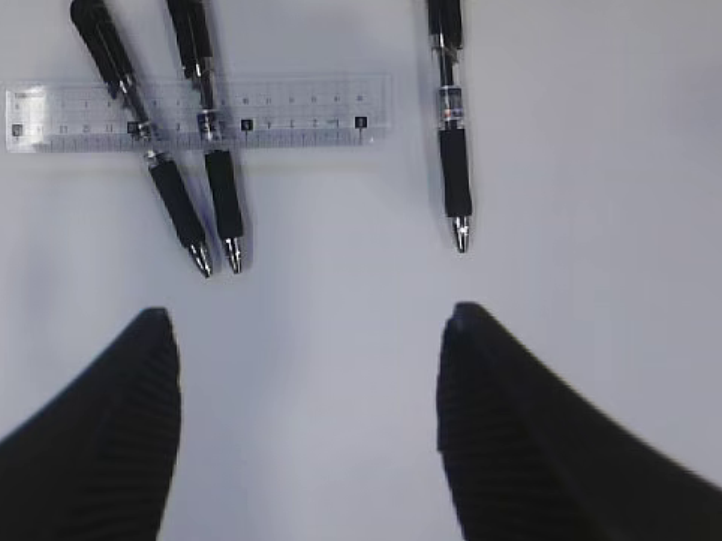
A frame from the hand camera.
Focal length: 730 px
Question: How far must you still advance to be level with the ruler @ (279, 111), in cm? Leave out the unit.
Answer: 20.6

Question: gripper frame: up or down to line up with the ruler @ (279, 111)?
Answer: down

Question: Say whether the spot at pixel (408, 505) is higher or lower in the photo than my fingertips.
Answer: lower

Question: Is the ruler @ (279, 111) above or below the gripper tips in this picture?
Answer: above

